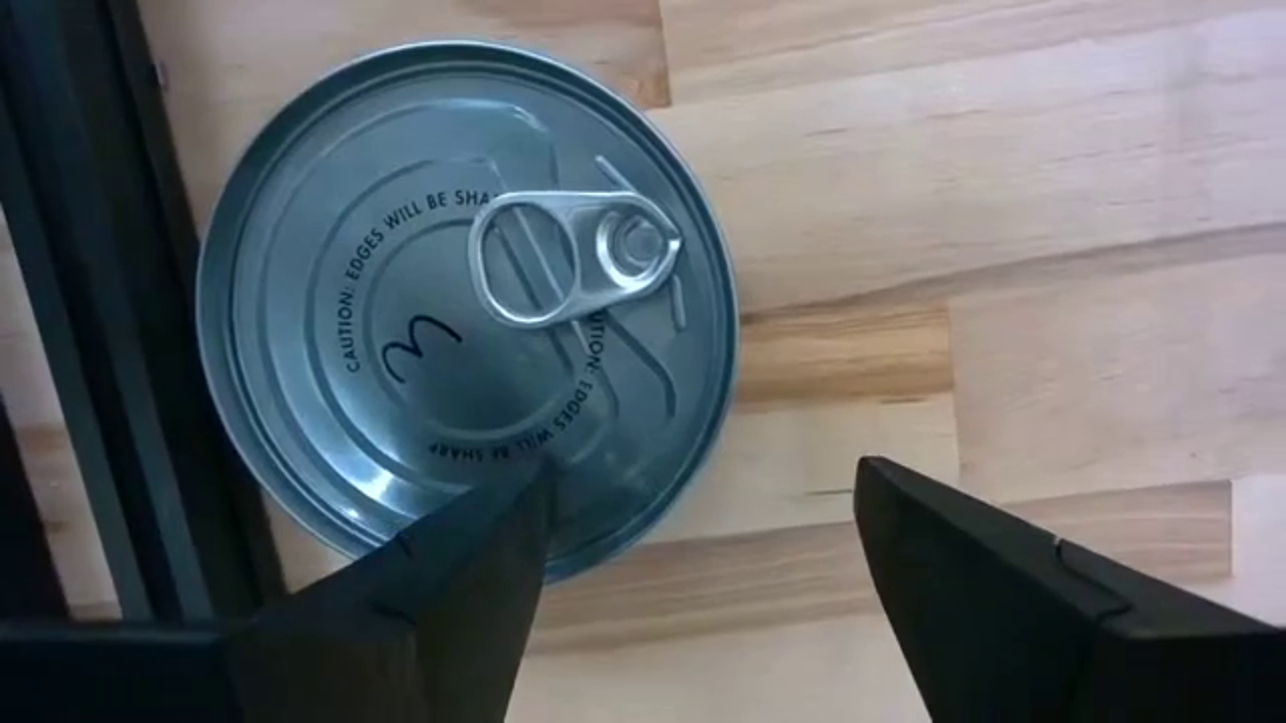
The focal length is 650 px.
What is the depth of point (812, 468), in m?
0.13
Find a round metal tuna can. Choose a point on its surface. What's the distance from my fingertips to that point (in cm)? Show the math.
Where the fingertips would meet: pixel (708, 481), depth ~ 11.0 cm
Round metal tuna can: pixel (467, 300), depth ~ 11.0 cm
Ahead = object depth - fingertip depth = 11.0 - 11.0 = 0.0 cm
Right of the fingertips ~ -4.1 cm
Down from the fingertips ~ -3.1 cm
Straight-line distance = sqrt(ahead**2 + right**2 + down**2) = sqrt(0.0**2 + (-4.1)**2 + (-3.1)**2) = 5.1 cm
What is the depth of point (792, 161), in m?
0.12
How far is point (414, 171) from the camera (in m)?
0.11
